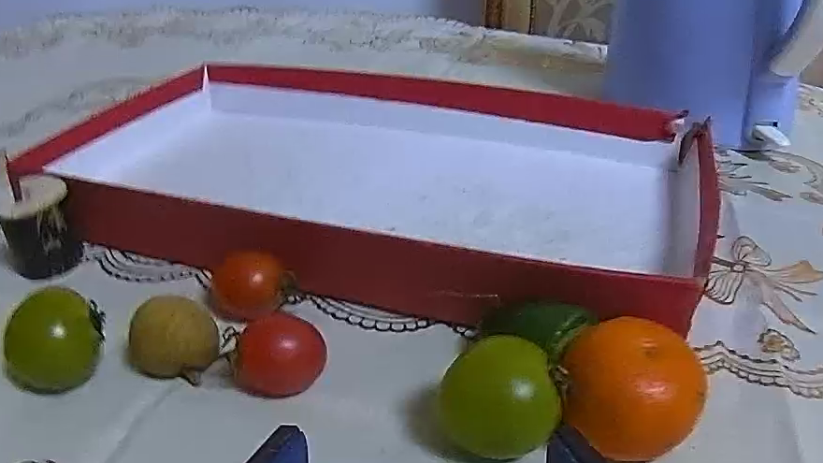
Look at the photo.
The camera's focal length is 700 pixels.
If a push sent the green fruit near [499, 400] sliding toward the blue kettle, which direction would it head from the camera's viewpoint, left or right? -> right
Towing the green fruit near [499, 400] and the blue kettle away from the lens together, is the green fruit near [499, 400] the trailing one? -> yes
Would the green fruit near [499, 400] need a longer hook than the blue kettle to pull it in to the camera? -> no
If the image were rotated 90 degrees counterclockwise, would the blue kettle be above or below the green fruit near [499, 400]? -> above
